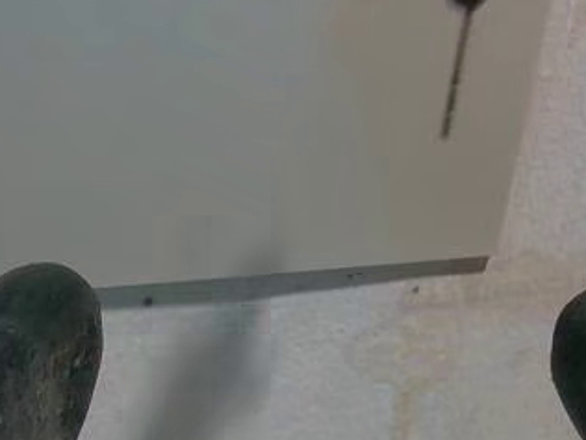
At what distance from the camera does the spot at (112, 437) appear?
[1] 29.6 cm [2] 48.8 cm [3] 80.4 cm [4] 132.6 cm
1

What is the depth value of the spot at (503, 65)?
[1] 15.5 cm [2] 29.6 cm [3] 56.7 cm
2

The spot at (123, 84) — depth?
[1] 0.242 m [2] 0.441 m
1

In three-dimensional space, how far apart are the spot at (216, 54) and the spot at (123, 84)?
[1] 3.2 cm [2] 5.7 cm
1

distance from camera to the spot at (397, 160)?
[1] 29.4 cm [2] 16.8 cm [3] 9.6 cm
1

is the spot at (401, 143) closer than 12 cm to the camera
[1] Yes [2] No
2

